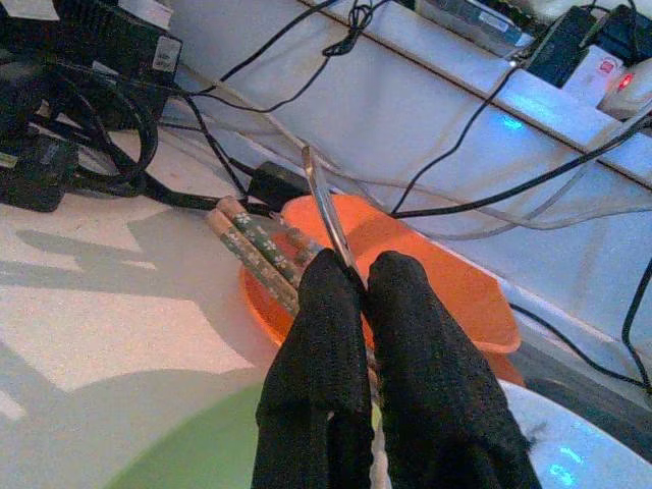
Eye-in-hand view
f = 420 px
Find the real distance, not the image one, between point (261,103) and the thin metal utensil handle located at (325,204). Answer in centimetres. 40.8 centimetres
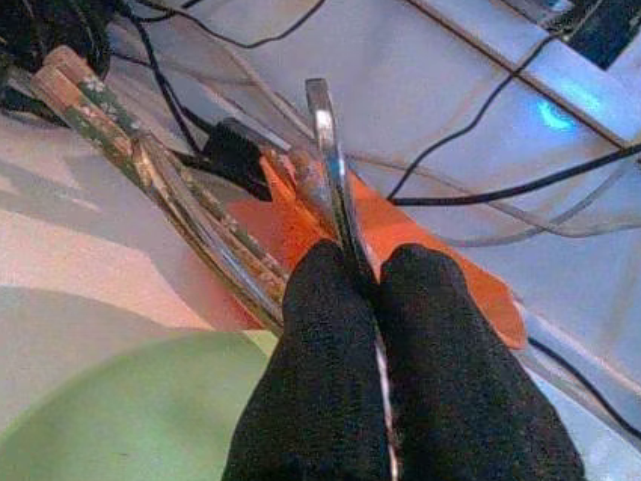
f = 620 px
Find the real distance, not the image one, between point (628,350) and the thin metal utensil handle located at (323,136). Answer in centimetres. 53.5 centimetres
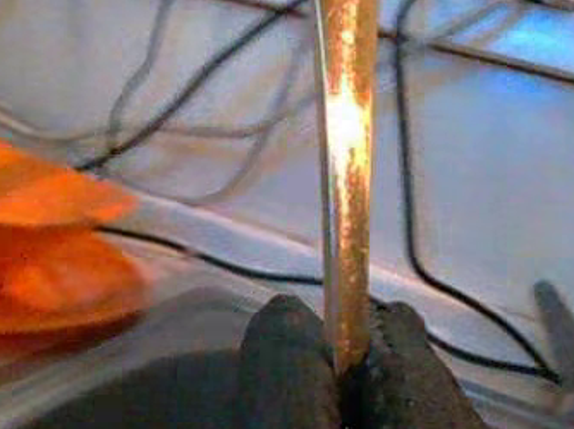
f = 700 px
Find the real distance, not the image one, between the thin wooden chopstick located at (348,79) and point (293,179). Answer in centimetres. 42.9 centimetres
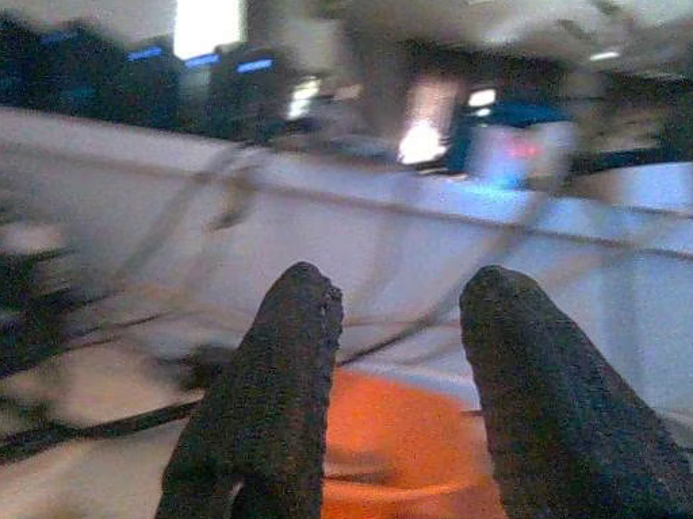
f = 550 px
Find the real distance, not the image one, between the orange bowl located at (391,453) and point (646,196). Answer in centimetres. 30.9 centimetres
